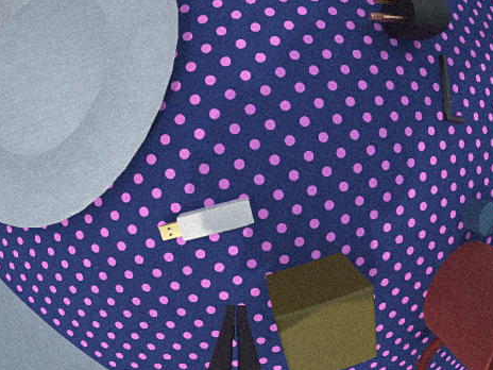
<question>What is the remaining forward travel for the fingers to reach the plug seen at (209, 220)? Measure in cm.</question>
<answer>Still 2.6cm.</answer>
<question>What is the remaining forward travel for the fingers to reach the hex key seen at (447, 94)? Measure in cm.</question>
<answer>Still 4.4cm.</answer>
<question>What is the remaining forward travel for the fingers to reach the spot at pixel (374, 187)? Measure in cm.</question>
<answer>Still 4.0cm.</answer>
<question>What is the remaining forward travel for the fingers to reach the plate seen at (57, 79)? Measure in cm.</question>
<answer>Still 4.5cm.</answer>
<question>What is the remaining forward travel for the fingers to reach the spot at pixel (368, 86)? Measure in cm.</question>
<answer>Still 4.9cm.</answer>
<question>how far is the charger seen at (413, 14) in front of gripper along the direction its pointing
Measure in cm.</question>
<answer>2.0cm more.</answer>
